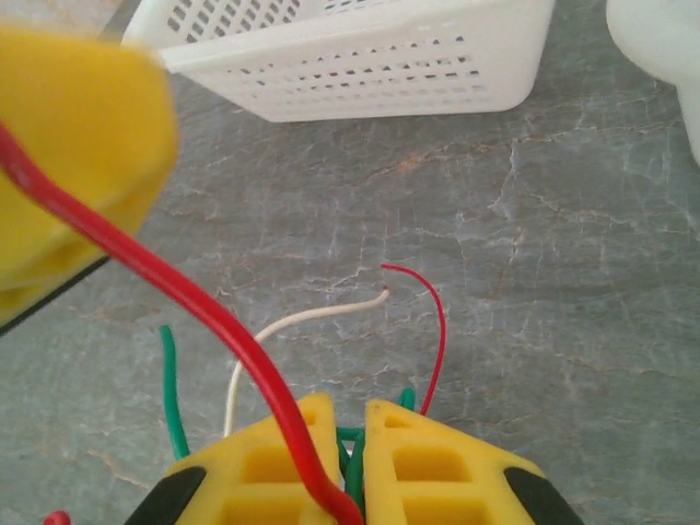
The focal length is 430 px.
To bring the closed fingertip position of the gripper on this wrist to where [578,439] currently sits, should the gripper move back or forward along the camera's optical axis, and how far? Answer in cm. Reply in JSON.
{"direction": "forward", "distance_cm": 7.8}

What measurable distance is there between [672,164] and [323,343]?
19.4cm

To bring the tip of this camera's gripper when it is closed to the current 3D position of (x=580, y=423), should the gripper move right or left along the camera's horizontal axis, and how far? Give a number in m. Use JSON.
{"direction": "right", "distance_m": 0.092}

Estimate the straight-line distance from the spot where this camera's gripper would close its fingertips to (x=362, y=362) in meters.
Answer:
0.134

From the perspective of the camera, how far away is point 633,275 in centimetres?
18.6

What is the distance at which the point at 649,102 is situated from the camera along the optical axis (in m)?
0.212

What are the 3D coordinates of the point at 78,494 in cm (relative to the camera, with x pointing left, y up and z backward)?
(18.0, -15.4, -27.7)

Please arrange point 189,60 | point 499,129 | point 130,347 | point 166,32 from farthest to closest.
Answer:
point 130,347 → point 166,32 → point 499,129 → point 189,60

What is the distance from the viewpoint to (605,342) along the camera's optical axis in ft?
0.592

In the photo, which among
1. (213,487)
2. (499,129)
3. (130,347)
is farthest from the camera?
(130,347)

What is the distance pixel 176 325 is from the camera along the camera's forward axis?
297mm

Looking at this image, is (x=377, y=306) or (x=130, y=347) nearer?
(x=377, y=306)

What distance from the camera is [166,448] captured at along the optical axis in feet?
0.852

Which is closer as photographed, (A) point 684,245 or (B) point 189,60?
(A) point 684,245

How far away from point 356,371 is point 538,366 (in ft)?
0.294

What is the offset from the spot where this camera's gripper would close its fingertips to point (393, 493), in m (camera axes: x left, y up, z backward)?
(-0.005, 0.004, 0.036)

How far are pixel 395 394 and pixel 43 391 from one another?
29.6 cm

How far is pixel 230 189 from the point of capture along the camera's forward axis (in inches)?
12.94

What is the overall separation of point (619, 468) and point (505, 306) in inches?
3.03

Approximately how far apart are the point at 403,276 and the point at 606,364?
0.340 ft

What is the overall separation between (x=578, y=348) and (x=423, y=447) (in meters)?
0.143

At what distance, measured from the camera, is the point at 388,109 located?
265 millimetres

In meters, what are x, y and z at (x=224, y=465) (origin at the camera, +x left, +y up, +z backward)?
(0.020, -0.031, -0.064)

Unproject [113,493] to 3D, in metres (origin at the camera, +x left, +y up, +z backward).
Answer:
(0.151, -0.147, -0.264)

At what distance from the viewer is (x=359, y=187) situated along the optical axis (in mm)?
273

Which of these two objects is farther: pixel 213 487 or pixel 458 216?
pixel 458 216

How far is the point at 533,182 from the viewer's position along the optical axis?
0.223 m
